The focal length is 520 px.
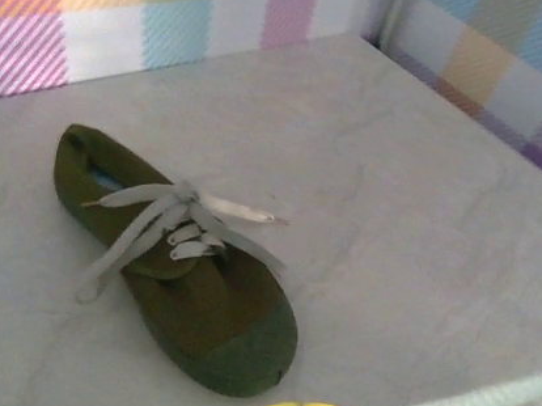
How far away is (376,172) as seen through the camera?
0.574 metres

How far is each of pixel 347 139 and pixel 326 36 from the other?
10.03 inches

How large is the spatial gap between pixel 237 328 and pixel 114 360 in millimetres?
89

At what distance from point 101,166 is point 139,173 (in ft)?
0.103

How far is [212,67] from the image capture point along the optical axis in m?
0.656

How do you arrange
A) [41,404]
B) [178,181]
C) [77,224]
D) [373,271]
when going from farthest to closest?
[178,181] > [373,271] > [77,224] > [41,404]

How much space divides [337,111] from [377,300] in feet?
0.939

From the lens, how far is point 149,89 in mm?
593

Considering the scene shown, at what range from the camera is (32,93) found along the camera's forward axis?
1.778ft

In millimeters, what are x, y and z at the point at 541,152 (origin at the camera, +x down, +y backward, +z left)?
(-73, -725, -390)

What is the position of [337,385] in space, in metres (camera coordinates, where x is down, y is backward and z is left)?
(0.136, -0.372, -0.049)

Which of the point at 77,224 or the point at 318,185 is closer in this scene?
the point at 77,224

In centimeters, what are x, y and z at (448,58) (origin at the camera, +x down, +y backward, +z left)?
(-22.5, -80.0, -27.6)

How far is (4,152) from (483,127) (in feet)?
1.923

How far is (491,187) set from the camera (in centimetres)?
60.3

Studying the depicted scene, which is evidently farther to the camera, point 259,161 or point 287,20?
point 287,20

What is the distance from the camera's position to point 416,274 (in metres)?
0.472

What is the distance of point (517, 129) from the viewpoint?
74.4 centimetres

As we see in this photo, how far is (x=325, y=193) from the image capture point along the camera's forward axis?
1.734ft

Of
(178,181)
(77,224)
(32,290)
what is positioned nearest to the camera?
(32,290)

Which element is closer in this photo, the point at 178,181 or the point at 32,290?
the point at 32,290

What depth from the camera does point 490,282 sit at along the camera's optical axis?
1.592ft

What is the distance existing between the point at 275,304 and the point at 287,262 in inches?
3.28
